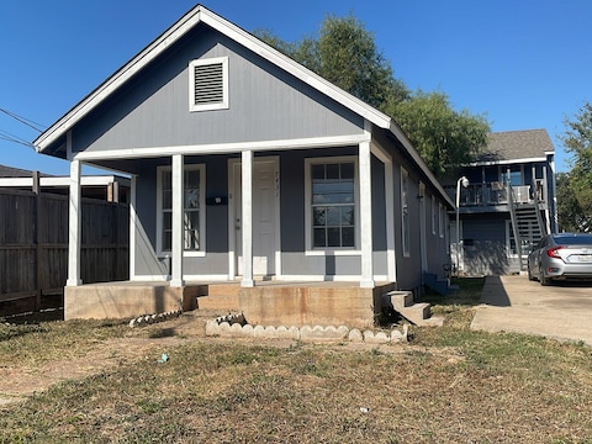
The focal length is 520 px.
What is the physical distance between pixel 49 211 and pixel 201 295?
354 centimetres

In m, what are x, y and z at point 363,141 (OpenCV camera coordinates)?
(1.02, -1.23, 7.83)

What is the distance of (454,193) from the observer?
1002 inches

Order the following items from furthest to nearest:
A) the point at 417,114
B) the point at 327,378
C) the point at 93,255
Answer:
1. the point at 417,114
2. the point at 93,255
3. the point at 327,378

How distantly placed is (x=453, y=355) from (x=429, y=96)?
20807 millimetres

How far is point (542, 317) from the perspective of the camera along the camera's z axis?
26.3ft

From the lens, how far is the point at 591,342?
20.0ft

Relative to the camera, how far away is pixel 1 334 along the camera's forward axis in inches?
285

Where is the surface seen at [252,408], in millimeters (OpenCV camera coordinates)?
(-323, 1381, 3821)

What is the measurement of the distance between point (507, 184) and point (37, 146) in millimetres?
19320

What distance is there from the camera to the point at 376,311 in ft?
25.0

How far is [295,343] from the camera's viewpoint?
632 cm

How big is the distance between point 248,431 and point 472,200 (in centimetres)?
2302

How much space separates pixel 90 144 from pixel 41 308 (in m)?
3.16

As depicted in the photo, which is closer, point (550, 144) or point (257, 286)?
point (257, 286)

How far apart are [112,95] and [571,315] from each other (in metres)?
8.46

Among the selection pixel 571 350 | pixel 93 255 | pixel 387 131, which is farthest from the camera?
pixel 93 255

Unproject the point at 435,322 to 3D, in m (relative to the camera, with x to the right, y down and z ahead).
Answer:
(2.06, 1.48, 7.56)

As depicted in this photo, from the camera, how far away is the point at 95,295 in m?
8.78

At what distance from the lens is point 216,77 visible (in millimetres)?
8657

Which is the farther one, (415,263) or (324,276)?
(415,263)

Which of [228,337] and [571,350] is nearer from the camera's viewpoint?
[571,350]

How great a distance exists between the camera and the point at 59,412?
3.85 m
